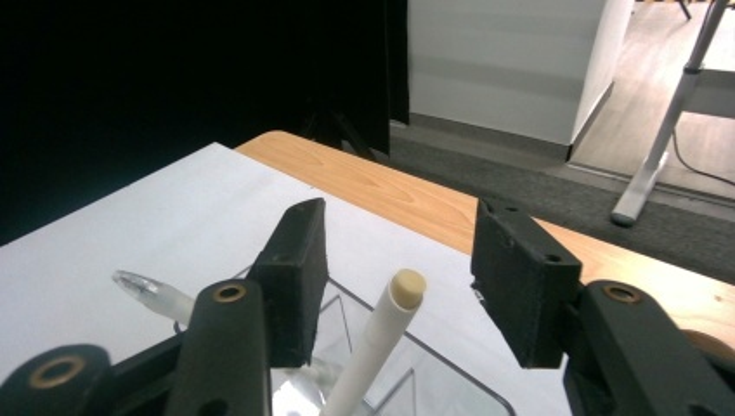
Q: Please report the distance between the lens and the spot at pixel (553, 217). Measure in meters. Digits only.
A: 1.238
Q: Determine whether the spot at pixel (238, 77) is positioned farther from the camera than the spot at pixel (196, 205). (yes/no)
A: yes
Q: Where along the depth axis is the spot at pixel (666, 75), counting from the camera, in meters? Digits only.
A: 2.032
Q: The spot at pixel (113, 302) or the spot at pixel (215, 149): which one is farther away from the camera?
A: spot at pixel (215, 149)
